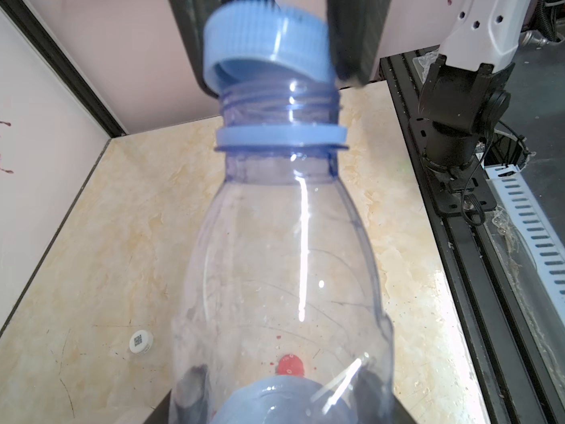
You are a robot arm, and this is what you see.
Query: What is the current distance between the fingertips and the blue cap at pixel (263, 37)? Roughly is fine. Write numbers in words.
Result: Ten centimetres.
